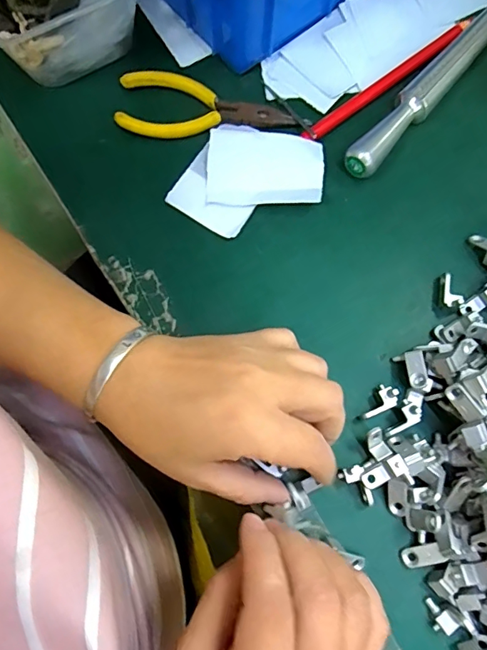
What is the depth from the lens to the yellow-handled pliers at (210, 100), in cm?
31.4
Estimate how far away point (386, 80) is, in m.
0.317
